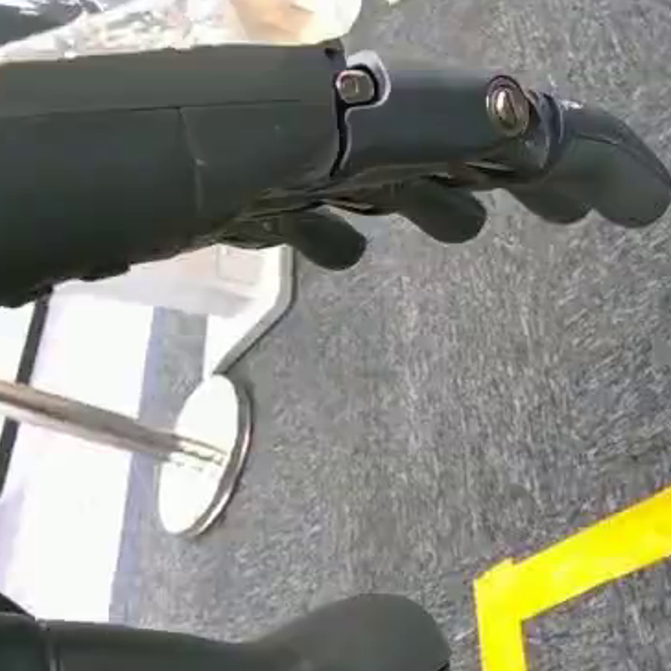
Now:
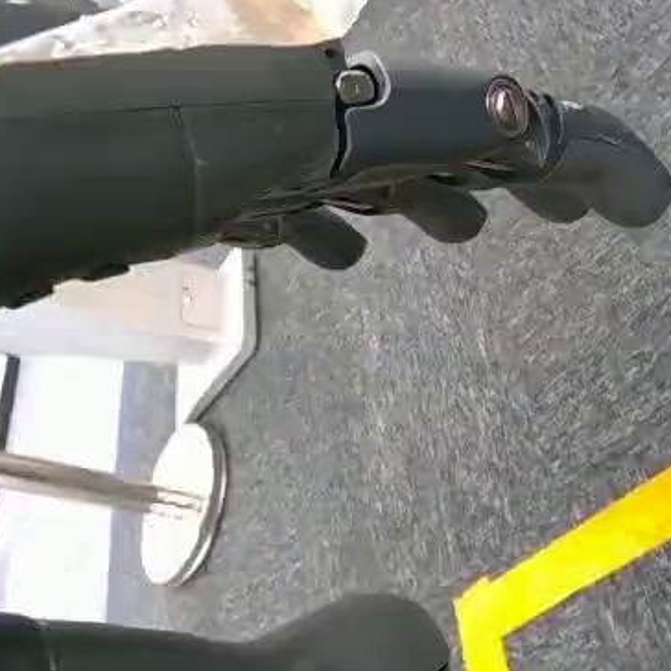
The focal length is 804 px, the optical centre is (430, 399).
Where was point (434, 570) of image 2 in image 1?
[455, 547]
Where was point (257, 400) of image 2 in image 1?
[286, 358]
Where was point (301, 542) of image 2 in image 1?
[321, 506]
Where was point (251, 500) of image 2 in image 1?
[274, 458]
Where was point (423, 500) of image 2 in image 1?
[450, 475]
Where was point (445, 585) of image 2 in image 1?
[465, 563]
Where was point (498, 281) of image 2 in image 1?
[547, 259]
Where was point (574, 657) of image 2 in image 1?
[594, 649]
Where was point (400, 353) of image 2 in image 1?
[439, 323]
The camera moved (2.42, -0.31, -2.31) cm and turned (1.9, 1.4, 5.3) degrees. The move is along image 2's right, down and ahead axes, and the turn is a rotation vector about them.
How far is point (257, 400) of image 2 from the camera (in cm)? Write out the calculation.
Match in image 1: (286, 358)
Lens distortion: small
Corrected for the turn = (286, 358) rotated by (-1.9, -1.4, -5.3) degrees = (264, 399)
Disparity in x = 264 - 257 = 7 px, too small to triangulate
Depth ≈ 182.1 cm
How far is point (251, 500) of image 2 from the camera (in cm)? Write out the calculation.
Match in image 1: (274, 458)
Lens distortion: small
Corrected for the turn = (274, 458) rotated by (-1.9, -1.4, -5.3) degrees = (260, 500)
Disparity in x = 260 - 251 = 9 px, too small to triangulate
Depth ≈ 169.0 cm
